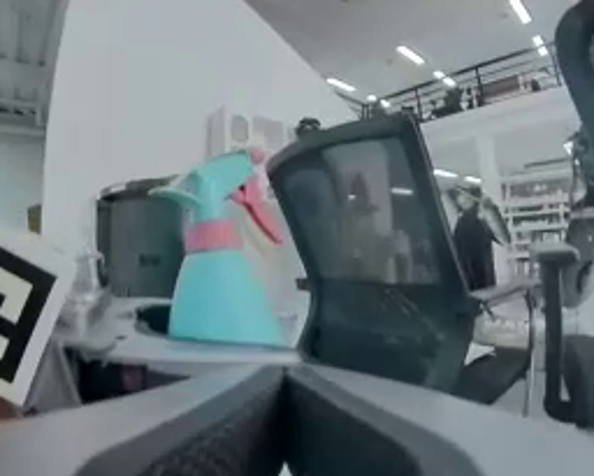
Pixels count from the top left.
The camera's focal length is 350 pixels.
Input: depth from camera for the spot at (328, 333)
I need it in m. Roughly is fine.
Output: 0.90m
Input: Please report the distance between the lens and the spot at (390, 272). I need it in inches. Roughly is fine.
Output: 28in
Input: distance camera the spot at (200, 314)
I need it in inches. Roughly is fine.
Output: 7in
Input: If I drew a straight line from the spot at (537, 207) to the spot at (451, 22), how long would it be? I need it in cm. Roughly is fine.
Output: 336cm
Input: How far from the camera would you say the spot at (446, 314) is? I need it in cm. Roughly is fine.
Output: 64cm
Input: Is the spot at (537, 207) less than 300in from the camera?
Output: yes
